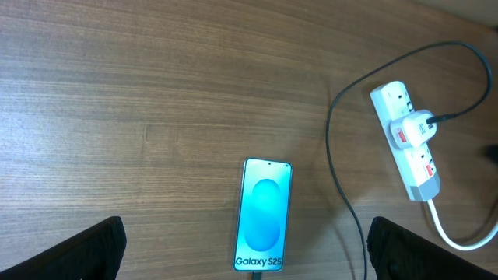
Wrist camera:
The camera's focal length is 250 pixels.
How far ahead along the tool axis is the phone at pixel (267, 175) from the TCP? ~21.7 cm
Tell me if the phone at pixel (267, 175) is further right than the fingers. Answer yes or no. yes
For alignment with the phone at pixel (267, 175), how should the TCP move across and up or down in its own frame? 2.4 cm right and 12.1 cm down
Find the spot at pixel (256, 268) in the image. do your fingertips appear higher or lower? higher
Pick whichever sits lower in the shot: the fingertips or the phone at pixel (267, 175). the fingertips
